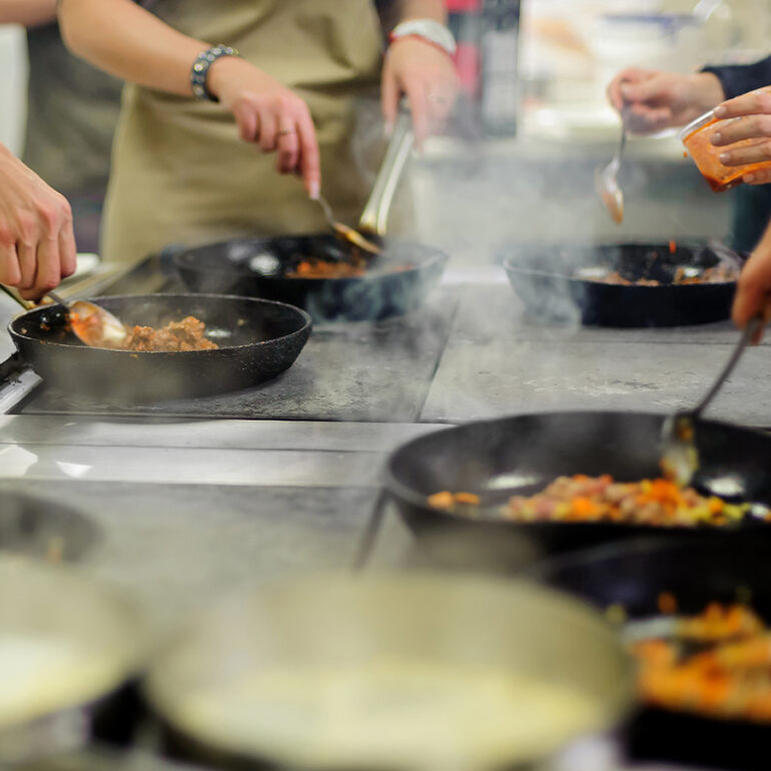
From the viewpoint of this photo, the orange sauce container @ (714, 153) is 4.0 ft away.
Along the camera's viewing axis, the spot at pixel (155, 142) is 5.3 ft out.
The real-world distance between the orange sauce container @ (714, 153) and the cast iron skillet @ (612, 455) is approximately 1.0 ft.
